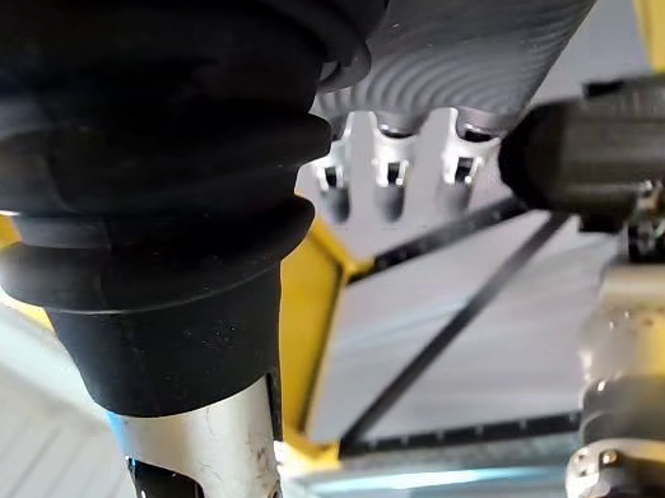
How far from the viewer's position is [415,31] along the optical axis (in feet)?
0.254

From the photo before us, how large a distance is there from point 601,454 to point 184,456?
0.241 m

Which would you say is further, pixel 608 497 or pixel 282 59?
pixel 608 497

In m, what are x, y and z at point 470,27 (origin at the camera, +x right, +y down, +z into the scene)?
(0.027, -0.044, 0.078)

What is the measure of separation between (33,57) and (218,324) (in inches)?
1.69

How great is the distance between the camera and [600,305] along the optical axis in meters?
0.304

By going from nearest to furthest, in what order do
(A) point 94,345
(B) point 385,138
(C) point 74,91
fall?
(C) point 74,91 < (A) point 94,345 < (B) point 385,138

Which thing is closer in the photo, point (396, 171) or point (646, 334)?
point (396, 171)

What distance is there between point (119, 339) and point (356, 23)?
0.064 m

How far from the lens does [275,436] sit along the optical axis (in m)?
0.091

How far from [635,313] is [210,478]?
31.5 centimetres

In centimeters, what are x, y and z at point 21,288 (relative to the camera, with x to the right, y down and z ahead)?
(-4.6, 0.6, 5.8)

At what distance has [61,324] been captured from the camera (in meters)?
0.064

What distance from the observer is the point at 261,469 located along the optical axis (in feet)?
0.279

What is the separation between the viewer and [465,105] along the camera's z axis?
113mm

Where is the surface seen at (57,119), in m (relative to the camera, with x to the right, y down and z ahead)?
(-0.032, -0.015, 0.046)

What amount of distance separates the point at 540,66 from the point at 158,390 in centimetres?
11.1

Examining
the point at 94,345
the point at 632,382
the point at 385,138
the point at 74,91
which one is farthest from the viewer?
the point at 632,382

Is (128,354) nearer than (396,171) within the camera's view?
Yes

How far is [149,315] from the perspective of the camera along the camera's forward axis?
0.200 ft

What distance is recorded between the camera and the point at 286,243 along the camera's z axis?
0.068 meters

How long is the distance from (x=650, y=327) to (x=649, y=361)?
30 mm

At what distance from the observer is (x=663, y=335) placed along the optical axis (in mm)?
256
